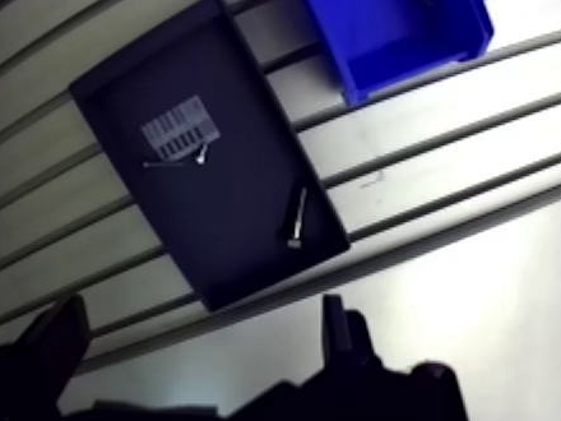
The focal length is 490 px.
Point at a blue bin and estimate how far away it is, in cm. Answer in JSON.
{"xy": [394, 37], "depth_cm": 32.7}
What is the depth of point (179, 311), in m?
0.423
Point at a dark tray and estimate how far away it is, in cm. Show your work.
Position in the image: (176, 96)
Edge pixels: (137, 202), (285, 119)
Span in pixels = sqrt((285 - 137)^2 + (202 - 119)^2) = 170 px
Actual span: about 12.6 cm
Depth = focal length * actual span / span in pixels = 490 * 12.6 / 170 = 36.3 cm
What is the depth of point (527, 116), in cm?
35.2
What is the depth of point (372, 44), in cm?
32.9
